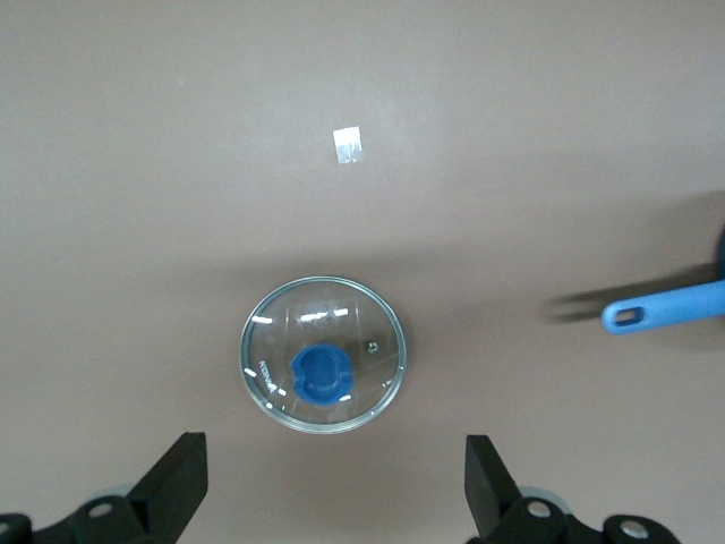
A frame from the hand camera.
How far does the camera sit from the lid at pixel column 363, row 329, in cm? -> 44.8 cm
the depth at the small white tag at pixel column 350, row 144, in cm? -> 41.4 cm
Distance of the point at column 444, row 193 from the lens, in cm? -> 42.7 cm
